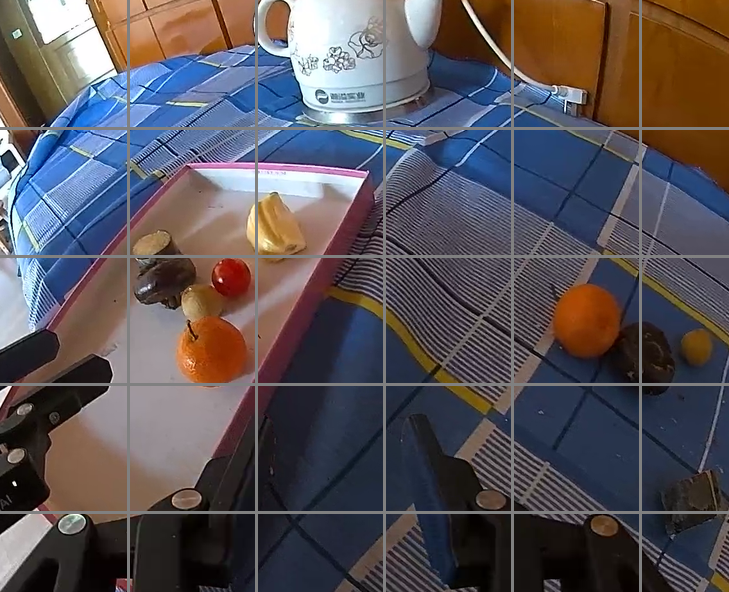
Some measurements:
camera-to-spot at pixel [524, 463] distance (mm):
176
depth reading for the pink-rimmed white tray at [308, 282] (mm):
217
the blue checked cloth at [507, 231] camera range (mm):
272
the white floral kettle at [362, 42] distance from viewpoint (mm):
323
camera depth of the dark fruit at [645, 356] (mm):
180
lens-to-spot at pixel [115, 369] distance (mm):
233
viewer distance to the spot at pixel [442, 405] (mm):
200
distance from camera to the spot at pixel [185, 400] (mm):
213
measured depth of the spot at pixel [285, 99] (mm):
457
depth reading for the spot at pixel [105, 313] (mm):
267
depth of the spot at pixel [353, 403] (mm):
189
